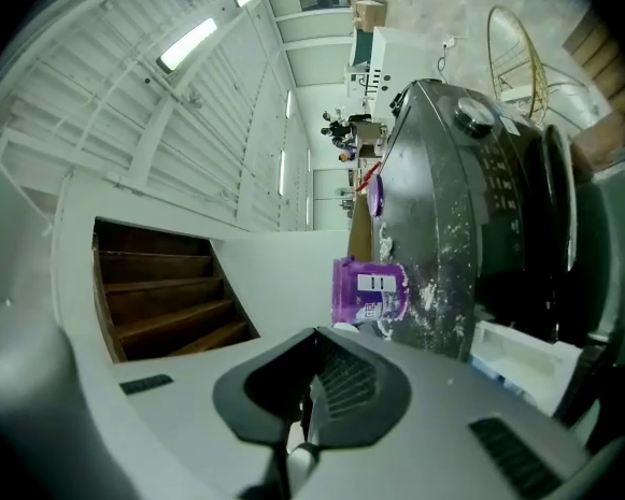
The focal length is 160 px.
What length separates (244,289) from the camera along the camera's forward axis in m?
1.668

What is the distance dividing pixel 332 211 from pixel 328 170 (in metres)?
1.332

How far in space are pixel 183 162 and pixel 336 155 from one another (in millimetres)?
4003

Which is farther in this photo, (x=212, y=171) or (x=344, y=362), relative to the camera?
(x=212, y=171)

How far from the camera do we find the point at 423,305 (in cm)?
24.4

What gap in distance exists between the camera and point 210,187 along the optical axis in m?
1.854

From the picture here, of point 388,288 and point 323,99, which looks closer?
point 388,288

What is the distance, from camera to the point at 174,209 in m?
1.151

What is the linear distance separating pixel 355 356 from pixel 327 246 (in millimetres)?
1624

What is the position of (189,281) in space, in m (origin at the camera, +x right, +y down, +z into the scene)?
(-1.089, 0.279, 1.239)

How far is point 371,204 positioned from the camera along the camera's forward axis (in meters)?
0.624

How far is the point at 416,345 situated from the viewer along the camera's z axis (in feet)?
0.813

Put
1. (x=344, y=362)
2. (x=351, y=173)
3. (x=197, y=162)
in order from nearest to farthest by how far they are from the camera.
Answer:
(x=344, y=362) < (x=197, y=162) < (x=351, y=173)

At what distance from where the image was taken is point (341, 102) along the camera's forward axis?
12.895ft

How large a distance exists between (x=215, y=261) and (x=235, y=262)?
227mm

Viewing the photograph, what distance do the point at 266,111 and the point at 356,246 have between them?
376.8 cm

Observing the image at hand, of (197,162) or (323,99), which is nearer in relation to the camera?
(197,162)

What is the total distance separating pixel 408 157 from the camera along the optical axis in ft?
0.937

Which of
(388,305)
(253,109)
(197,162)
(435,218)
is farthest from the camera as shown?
(253,109)

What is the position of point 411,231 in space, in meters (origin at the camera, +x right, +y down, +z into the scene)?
(0.204, -0.038, 0.304)

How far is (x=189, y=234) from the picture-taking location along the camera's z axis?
1.363m

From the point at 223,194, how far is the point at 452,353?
262.4 cm

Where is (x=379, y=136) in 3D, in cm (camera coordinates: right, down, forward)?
(153.0, -263.0, 312.5)
